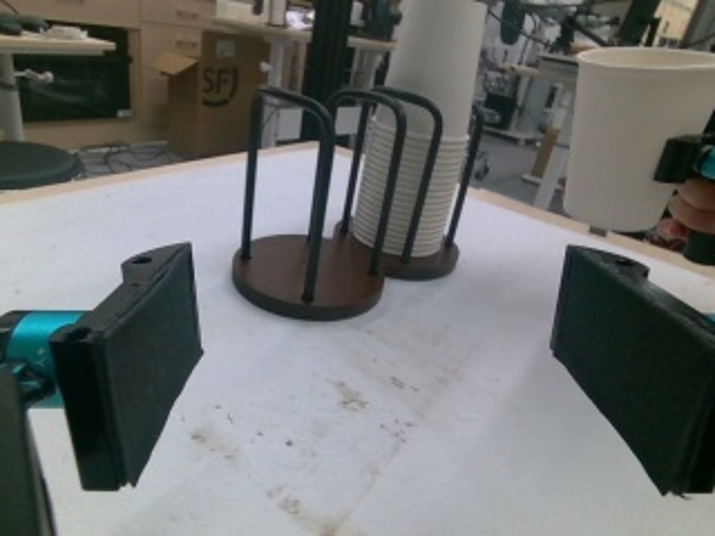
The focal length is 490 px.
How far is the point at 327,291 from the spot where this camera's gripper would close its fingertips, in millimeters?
206

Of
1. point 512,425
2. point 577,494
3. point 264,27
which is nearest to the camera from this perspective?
point 577,494

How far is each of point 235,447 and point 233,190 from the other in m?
0.330

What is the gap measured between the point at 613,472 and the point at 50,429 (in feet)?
0.836

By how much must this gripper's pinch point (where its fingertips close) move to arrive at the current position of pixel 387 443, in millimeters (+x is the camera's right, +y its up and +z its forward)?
(10, -74, 111)

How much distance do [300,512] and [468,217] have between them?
0.408m

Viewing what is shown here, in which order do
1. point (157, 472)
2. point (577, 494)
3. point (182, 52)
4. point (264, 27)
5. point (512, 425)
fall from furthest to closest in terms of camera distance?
point (182, 52), point (264, 27), point (512, 425), point (577, 494), point (157, 472)

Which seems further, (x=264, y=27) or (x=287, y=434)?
(x=264, y=27)

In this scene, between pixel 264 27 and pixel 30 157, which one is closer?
pixel 30 157

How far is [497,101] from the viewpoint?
427.3 cm

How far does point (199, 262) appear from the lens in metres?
0.346

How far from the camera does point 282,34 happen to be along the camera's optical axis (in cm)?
223.2

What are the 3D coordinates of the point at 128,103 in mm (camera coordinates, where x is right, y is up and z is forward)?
(-1316, 943, 2711)

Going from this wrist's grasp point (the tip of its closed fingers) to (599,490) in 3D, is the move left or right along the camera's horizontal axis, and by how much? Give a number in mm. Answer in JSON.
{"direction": "right", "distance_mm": 106}

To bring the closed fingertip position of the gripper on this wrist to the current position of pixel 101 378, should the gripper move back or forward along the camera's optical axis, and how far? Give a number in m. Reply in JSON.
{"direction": "back", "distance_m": 0.055}

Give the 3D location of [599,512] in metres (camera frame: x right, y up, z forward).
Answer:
(0.104, -0.105, 0.213)

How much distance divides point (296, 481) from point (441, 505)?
0.198ft

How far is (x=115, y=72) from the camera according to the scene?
2.595 m

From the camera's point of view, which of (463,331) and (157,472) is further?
(463,331)

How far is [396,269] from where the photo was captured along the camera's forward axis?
37.2 centimetres

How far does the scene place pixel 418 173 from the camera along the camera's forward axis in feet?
1.162

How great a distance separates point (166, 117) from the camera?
9.587 ft

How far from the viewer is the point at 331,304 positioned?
0.304 metres

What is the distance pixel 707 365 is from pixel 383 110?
317mm

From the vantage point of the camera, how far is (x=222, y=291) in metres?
0.317

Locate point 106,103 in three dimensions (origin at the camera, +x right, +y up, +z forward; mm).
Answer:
(-1396, 912, 2613)

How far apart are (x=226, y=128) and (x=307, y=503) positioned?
275.1cm
